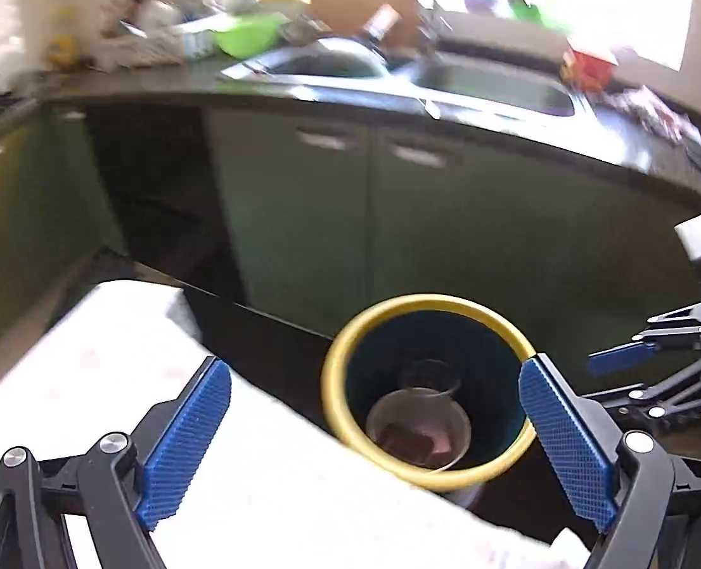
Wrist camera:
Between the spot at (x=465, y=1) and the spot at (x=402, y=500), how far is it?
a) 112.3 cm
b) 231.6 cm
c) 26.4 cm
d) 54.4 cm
a
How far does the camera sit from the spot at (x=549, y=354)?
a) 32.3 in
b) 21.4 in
a
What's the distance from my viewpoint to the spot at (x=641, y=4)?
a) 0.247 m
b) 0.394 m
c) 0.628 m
c
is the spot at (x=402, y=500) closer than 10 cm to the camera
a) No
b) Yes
a
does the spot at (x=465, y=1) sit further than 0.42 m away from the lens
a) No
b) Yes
b
